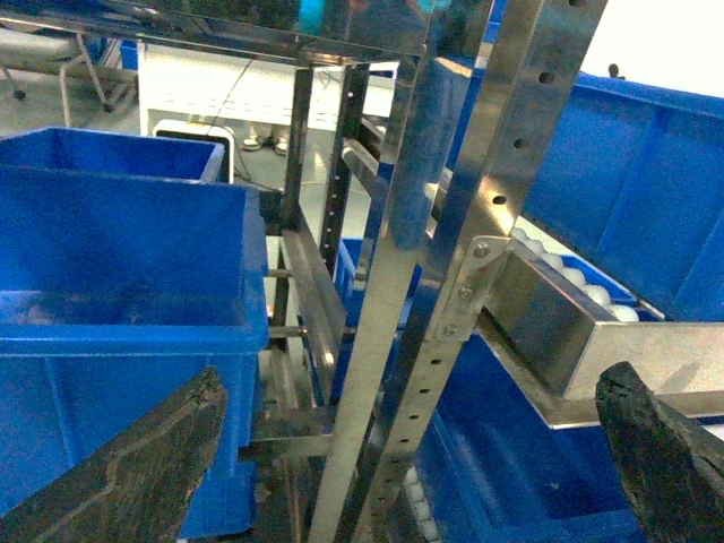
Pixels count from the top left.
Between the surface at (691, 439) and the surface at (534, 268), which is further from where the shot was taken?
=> Looking at the surface at (534, 268) and the surface at (691, 439), the one further back is the surface at (534, 268).
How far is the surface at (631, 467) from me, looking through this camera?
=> The depth at the surface at (631, 467) is 3.4 inches.
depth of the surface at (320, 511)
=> The depth of the surface at (320, 511) is 22.4 inches.
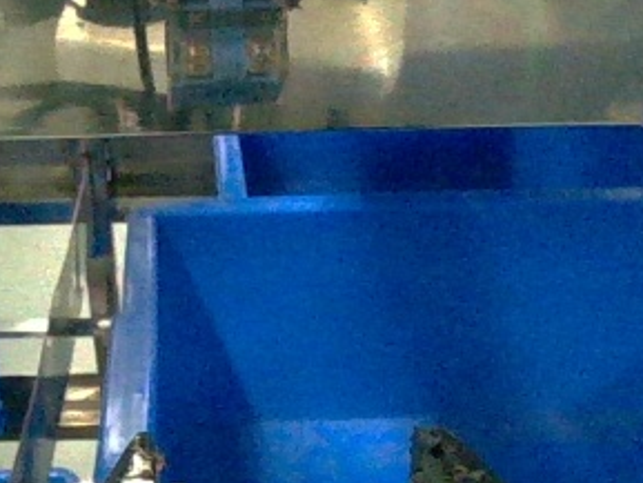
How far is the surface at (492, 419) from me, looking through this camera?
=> The depth at the surface at (492, 419) is 24.9 inches.
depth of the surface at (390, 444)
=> The depth of the surface at (390, 444) is 24.0 inches.
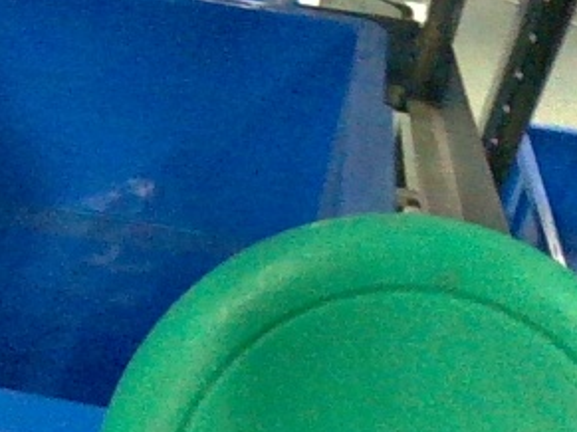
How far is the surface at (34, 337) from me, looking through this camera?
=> The depth at the surface at (34, 337) is 18.5 inches.
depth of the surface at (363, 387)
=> The depth of the surface at (363, 387) is 2.6 inches.
